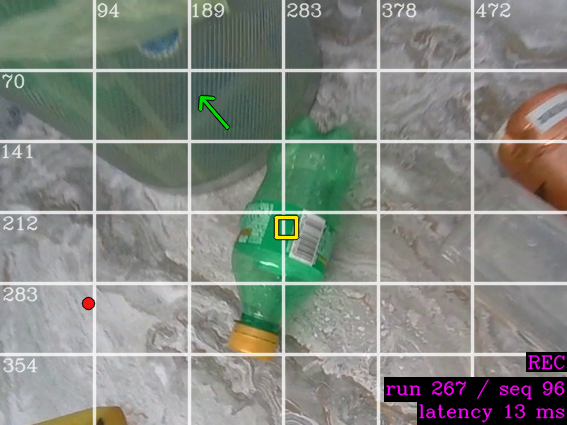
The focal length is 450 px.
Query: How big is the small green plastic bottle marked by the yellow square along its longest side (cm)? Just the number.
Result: 16.0
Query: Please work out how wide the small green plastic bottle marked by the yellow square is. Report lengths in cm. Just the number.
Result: 6.0
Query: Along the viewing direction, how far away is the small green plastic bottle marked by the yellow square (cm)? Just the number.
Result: 27.0
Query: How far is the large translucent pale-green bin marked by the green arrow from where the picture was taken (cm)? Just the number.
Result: 27.5
